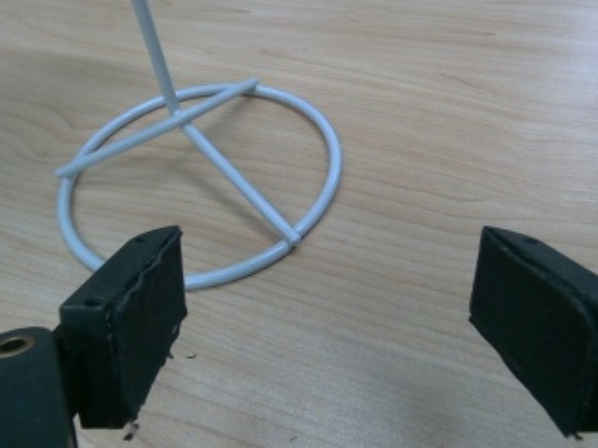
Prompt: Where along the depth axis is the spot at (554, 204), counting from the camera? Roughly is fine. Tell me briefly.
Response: The camera sees the spot at (554, 204) at a depth of 17cm.

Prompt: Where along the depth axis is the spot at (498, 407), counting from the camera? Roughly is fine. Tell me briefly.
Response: The camera sees the spot at (498, 407) at a depth of 12cm.

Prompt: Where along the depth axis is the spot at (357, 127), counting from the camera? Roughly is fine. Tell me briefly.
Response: The camera sees the spot at (357, 127) at a depth of 21cm.

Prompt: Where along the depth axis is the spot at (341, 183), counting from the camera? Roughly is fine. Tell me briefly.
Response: The camera sees the spot at (341, 183) at a depth of 19cm.

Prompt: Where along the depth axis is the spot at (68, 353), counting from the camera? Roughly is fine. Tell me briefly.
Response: The camera sees the spot at (68, 353) at a depth of 6cm.

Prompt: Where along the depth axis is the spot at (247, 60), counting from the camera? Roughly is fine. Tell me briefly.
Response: The camera sees the spot at (247, 60) at a depth of 26cm.

